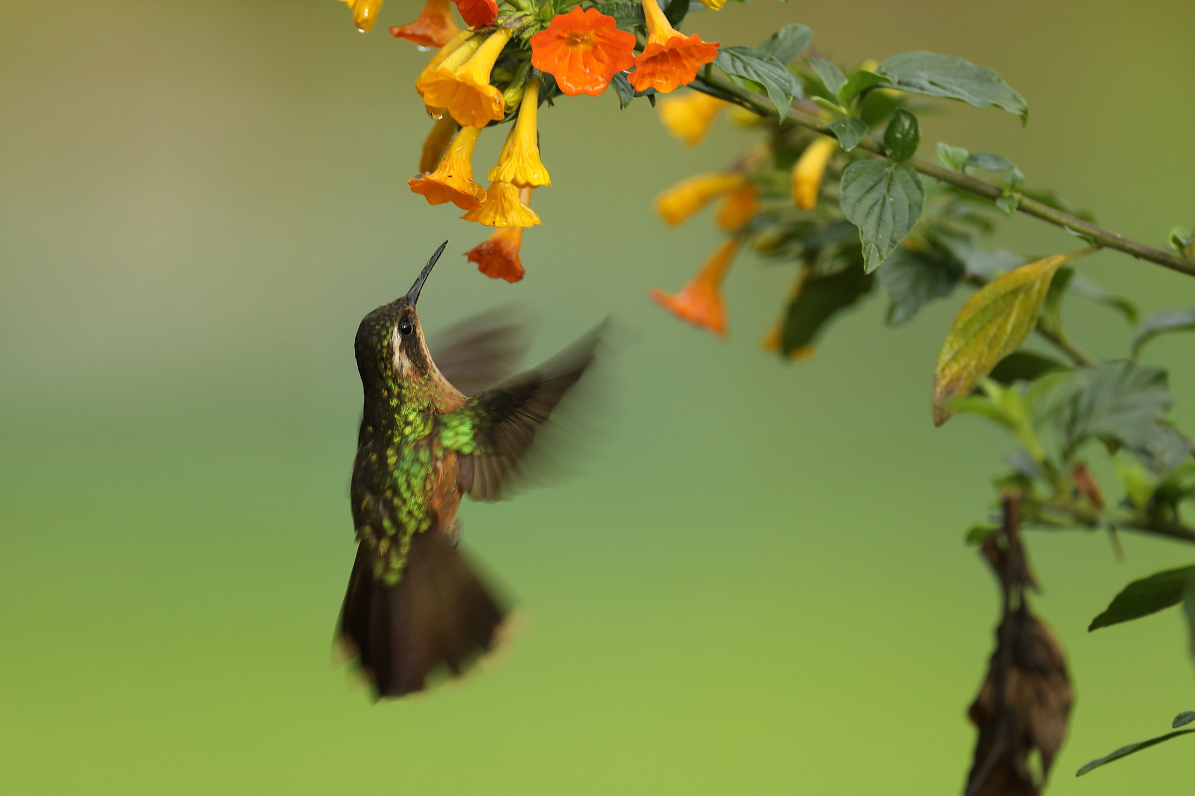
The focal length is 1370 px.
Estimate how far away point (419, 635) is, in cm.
30.0
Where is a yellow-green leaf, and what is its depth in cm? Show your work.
Pixel: (991, 329)
Edge pixels: (933, 424), (1082, 249)
Apparent span = √((1082 - 933)² + (424 - 249)²) = 230 px
Real span ≈ 4.9 cm
Distance from the camera = focal length · real span / apparent span = 1370 · 4.9 / 230 = 29.2 cm
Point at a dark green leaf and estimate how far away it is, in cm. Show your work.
Pixel: (951, 80)
Edge pixels: (881, 63), (1028, 105)
Apparent span = √((1028 - 881)² + (105 - 63)²) = 153 px
Real span ≈ 3.2 cm
Distance from the camera = focal length · real span / apparent span = 1370 · 3.2 / 153 = 28.7 cm
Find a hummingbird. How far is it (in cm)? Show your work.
Pixel: (429, 484)
Edge pixels: (393, 696), (443, 245)
Apparent span = √((443 - 393)² + (696 - 245)²) = 454 px
Real span ≈ 10.0 cm
Distance from the camera = focal length · real span / apparent span = 1370 · 10.0 / 454 = 30.2 cm
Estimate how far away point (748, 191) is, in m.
0.39
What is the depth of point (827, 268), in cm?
38.3
